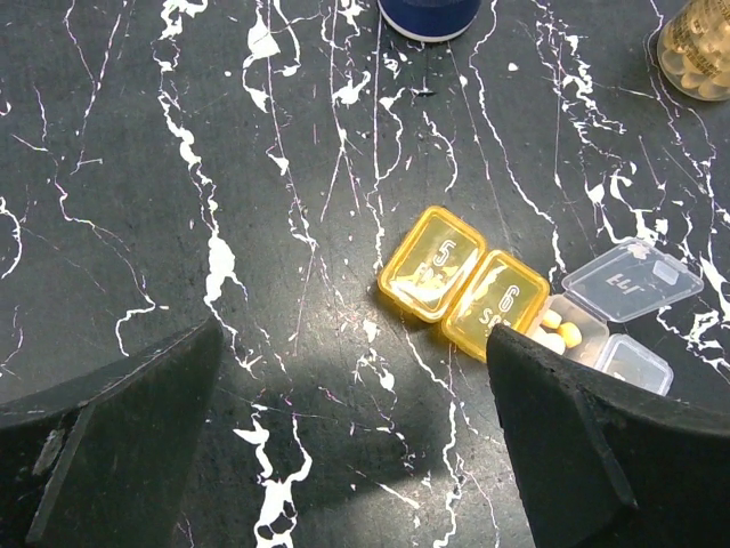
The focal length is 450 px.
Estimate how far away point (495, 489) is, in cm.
17.8
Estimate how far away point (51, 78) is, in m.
0.198
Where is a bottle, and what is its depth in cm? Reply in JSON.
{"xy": [419, 19], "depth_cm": 20.2}
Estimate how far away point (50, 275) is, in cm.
18.1
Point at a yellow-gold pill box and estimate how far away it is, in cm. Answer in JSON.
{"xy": [431, 265], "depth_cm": 16.9}
